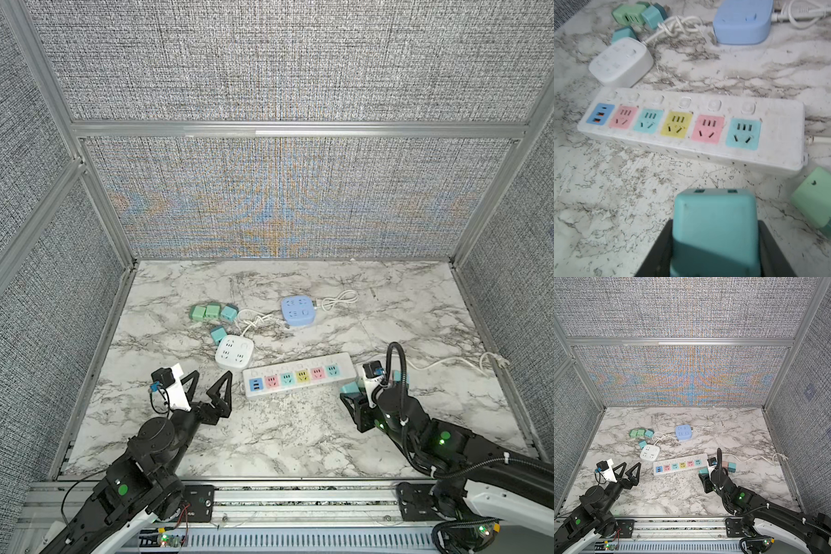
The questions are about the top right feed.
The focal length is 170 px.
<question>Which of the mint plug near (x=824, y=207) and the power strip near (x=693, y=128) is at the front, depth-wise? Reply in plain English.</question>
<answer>Between the mint plug near (x=824, y=207) and the power strip near (x=693, y=128), the lens is nearest to the mint plug.</answer>
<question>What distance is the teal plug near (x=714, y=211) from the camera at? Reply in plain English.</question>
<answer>Measured from the camera, the teal plug near (x=714, y=211) is 7.9 centimetres away.</answer>
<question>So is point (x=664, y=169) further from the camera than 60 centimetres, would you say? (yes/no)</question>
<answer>No</answer>
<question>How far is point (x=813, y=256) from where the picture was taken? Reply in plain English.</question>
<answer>In camera coordinates, point (x=813, y=256) has a depth of 13.9 centimetres.</answer>
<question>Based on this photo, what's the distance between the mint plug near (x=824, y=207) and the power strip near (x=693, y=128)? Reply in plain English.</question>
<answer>In the real scene, the mint plug near (x=824, y=207) and the power strip near (x=693, y=128) are separated by 15.4 centimetres, point to point.</answer>
